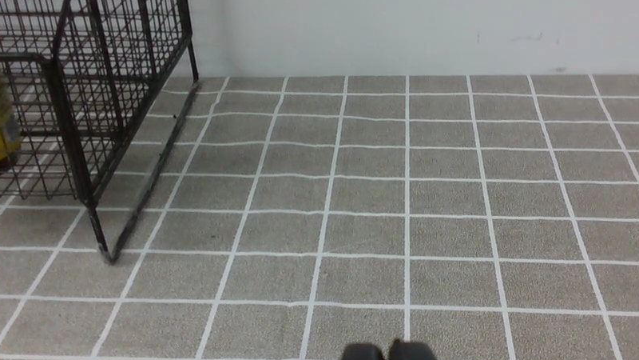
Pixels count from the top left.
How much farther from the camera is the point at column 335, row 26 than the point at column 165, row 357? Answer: That's about 23.2 centimetres.
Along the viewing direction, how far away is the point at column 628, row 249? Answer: Around 40.0 centimetres.
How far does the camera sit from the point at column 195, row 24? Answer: 57.9 centimetres.
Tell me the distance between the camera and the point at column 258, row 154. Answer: The depth is 49.1 centimetres.
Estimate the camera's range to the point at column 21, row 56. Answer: Approximately 34.7 centimetres.
